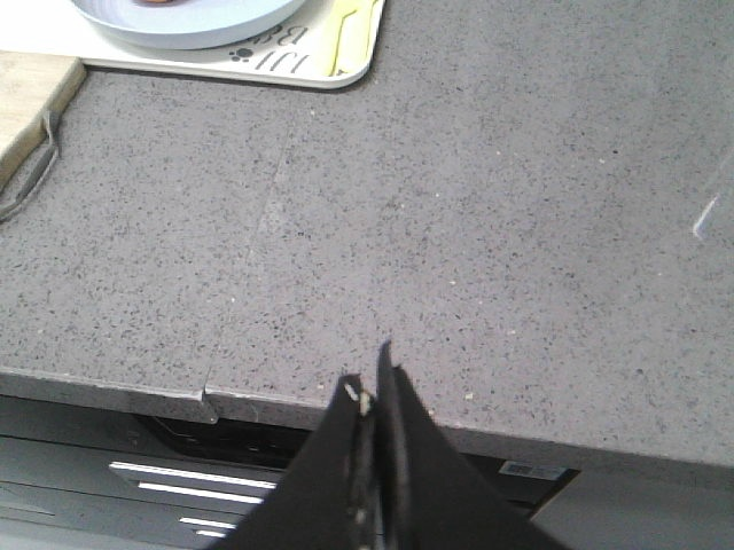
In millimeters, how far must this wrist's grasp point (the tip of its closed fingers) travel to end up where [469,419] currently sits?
192

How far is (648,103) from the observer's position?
17.25 inches

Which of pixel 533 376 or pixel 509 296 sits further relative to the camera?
pixel 509 296

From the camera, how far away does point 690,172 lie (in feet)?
1.296

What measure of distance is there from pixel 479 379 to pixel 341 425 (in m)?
0.230

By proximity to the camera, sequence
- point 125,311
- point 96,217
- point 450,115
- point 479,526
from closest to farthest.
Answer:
point 479,526 < point 125,311 < point 96,217 < point 450,115

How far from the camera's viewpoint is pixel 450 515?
2.62 inches

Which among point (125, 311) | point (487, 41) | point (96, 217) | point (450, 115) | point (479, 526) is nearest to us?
point (479, 526)

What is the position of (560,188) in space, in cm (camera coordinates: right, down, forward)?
(13.4, -5.0, 38.7)

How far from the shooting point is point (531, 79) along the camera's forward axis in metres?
0.456

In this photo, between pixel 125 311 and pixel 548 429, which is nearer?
pixel 548 429

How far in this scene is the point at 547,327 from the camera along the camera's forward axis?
32.5 cm

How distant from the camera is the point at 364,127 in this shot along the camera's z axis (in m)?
0.422

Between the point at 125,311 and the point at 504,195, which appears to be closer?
the point at 125,311

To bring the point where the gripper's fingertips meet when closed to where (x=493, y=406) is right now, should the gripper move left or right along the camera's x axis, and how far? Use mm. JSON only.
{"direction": "right", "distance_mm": 66}

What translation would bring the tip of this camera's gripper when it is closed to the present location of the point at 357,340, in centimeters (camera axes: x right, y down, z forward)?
(-0.6, 1.3, 20.3)

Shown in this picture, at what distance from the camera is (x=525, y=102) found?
43.9 centimetres

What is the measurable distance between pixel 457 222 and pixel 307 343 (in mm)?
127

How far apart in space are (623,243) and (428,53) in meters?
0.230

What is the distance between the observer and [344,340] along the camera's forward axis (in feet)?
1.048

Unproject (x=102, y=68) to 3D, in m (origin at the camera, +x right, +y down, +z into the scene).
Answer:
(-0.213, -0.158, 0.466)

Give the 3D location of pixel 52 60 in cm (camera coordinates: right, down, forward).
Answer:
(-24.7, -16.0, 45.2)

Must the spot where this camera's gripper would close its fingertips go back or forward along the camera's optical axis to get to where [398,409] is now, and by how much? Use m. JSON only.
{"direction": "back", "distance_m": 0.022}

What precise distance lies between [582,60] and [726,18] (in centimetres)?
15.6

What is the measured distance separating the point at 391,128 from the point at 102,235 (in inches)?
8.38

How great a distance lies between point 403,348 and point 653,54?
349 mm

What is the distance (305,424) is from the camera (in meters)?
0.319
